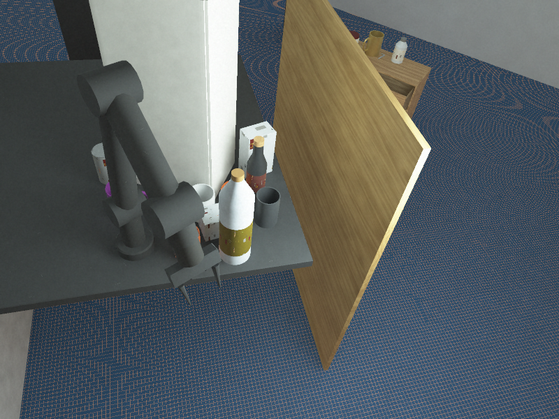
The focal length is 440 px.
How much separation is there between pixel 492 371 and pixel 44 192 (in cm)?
200.6

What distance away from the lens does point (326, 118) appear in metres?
1.546

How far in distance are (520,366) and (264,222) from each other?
1571 mm

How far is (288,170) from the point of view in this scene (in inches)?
83.49

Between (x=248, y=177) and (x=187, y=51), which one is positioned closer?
(x=187, y=51)

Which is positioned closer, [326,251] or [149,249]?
[149,249]

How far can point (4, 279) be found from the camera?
1112 mm

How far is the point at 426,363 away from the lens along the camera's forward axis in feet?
6.614

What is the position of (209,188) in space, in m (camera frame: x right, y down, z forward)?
(-0.206, -0.063, 1.282)

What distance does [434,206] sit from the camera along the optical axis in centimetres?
270.1

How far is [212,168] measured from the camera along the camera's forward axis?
1.249 m

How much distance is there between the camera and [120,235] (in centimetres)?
119.4

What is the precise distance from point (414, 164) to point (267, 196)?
45.3 cm

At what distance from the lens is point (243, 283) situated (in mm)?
2201

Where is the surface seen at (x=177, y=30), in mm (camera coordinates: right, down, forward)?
(-224, -391, 954)

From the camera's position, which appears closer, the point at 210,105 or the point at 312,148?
the point at 210,105

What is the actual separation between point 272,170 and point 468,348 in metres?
1.366

